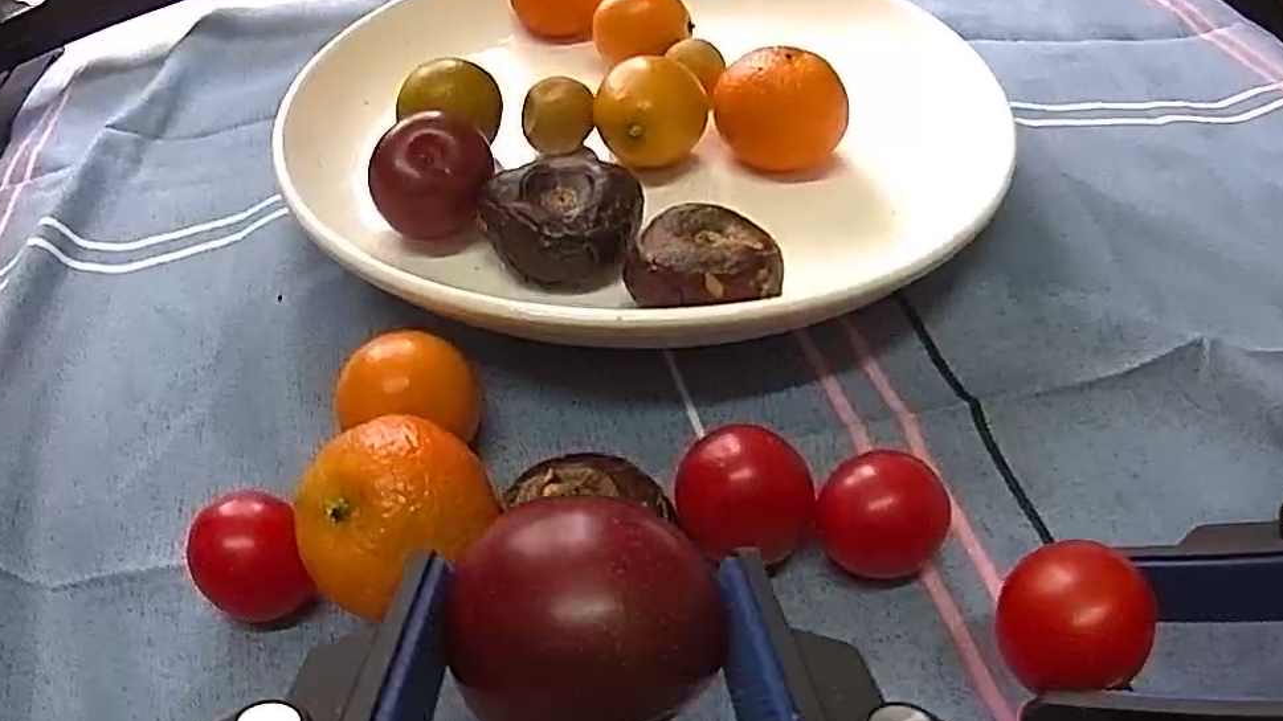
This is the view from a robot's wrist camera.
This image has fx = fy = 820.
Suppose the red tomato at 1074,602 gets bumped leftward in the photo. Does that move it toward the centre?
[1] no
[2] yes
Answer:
2
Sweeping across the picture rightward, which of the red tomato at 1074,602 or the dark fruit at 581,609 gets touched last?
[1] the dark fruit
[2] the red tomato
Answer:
2
